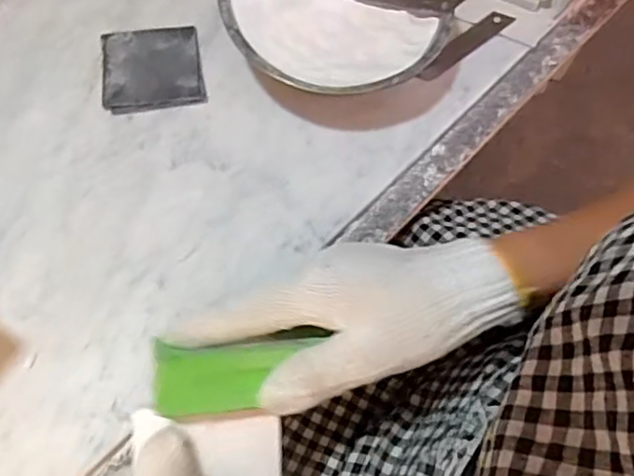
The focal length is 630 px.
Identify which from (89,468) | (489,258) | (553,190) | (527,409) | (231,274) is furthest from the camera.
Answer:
(553,190)

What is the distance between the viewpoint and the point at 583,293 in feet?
0.79

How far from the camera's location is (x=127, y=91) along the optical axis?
45.5cm

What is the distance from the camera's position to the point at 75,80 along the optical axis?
46.1 cm

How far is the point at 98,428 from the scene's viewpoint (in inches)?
15.07

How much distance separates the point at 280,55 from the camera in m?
0.43

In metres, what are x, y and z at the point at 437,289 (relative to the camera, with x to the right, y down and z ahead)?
(0.058, 0.024, 0.310)

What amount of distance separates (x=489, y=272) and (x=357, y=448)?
173 mm

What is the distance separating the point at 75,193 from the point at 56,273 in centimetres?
5.8

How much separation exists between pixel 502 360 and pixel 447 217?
132 millimetres

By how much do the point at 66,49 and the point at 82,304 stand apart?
19.9cm

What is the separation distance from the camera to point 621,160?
1.37 metres

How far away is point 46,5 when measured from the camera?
484mm

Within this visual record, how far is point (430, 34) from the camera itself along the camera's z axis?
1.455 ft

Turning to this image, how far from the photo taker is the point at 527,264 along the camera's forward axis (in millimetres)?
322

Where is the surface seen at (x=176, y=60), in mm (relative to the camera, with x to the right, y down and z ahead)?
(-106, -135, 471)

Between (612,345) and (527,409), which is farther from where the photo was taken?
(527,409)

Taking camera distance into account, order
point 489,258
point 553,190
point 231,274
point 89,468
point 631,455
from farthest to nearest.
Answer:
point 553,190 → point 231,274 → point 89,468 → point 489,258 → point 631,455

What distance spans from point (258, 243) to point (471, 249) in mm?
157

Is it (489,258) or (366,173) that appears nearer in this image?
(489,258)

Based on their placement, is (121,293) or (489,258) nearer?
(489,258)

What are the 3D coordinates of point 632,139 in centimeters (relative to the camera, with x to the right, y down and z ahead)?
(69.2, -21.9, 139.5)
